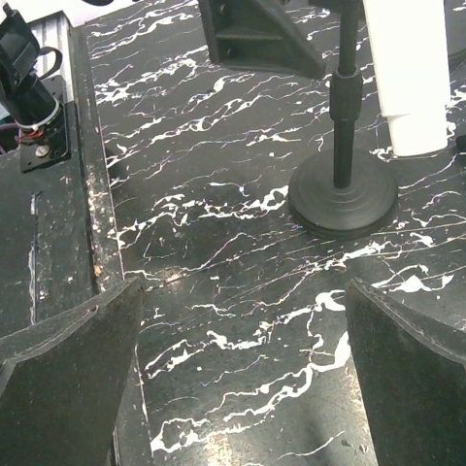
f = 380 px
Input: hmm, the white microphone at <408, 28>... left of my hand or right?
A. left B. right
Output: B.
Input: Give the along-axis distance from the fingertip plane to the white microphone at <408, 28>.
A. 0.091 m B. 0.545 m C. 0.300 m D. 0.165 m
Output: A.
